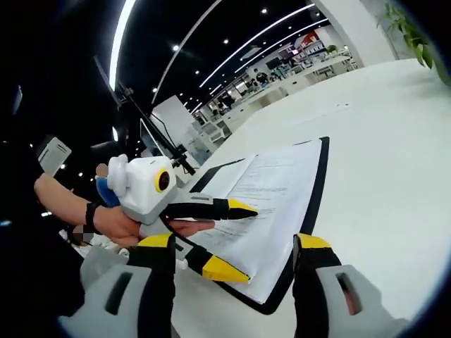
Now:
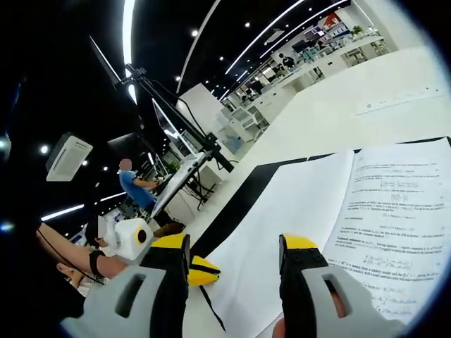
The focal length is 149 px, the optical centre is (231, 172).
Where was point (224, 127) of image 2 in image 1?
[194, 140]
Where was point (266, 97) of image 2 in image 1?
[234, 113]
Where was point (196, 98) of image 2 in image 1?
[168, 109]
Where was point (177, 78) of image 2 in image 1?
[153, 89]
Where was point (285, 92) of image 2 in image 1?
[251, 109]
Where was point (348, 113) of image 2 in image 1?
[270, 131]
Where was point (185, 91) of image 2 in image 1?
[160, 102]
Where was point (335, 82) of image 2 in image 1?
[281, 104]
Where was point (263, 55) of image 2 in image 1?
[238, 70]
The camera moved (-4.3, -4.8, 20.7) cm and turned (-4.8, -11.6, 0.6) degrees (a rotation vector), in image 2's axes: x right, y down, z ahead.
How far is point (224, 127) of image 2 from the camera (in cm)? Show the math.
In image 1: (194, 140)
Lens distortion: small
Corrected for the turn = (194, 140) rotated by (4.8, 11.6, -0.6) degrees = (224, 128)
Parallax in y = 128 - 127 = 1 px, too small to triangulate
Depth by eye ≈ 394.2 cm
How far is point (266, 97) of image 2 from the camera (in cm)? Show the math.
In image 1: (234, 113)
Lens distortion: too large to triangulate
Depth by eye ≈ 240.4 cm
